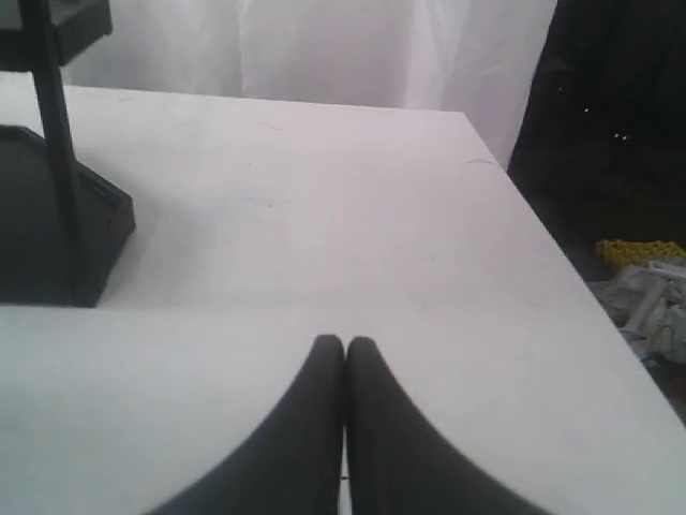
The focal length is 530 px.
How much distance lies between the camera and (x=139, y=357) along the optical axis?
0.330 m

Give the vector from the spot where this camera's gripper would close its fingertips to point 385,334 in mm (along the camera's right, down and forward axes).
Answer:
(29, 36, 248)

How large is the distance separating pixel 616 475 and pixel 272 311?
0.756 ft

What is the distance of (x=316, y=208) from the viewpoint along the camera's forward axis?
49.7 centimetres

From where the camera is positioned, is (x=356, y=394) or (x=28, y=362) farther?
(x=28, y=362)

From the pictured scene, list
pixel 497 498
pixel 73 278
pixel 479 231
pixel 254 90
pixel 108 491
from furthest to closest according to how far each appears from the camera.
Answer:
pixel 254 90 → pixel 479 231 → pixel 73 278 → pixel 108 491 → pixel 497 498

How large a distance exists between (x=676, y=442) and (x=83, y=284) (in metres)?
0.381

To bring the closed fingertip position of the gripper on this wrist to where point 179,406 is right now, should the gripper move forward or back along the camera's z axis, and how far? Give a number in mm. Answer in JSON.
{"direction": "forward", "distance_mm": 184}

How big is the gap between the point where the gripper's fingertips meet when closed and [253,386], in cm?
21.5

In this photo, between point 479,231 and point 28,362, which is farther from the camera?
point 479,231

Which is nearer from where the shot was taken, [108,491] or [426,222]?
[108,491]

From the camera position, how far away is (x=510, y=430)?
1.025ft

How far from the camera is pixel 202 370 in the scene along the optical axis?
326mm

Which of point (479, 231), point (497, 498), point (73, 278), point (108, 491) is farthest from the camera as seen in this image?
point (479, 231)

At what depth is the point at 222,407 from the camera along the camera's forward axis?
0.306m

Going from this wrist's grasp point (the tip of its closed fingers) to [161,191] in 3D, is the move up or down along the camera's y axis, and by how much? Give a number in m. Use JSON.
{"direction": "up", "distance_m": 0.074}

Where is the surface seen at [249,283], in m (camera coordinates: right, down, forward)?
(-0.070, 0.037, 0.398)

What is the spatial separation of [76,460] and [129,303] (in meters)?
0.120

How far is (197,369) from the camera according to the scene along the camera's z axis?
327 mm

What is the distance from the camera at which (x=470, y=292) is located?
1.362 ft

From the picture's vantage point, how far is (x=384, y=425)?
0.079 metres

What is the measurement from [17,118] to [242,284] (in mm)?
377

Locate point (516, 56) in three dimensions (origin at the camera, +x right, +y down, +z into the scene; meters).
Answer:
(0.248, -0.253, 0.756)

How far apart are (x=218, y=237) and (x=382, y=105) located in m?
0.415

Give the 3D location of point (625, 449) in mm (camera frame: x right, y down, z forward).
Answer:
(165, 125, 310)

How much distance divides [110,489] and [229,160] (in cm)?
36.4

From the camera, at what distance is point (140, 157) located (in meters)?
0.549
